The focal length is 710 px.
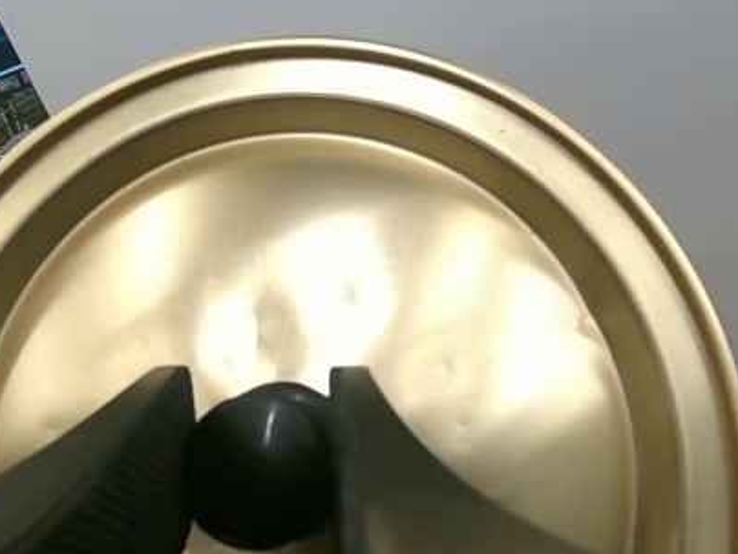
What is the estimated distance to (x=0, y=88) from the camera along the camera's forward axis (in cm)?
289.7

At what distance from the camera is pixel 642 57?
19.21 inches

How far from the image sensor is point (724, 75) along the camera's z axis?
0.483m

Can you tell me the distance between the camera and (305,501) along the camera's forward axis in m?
0.116

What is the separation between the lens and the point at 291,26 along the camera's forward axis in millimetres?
529

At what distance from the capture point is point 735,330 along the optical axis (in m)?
0.596

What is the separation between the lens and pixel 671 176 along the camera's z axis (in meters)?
0.532

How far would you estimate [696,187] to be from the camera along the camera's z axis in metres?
0.533
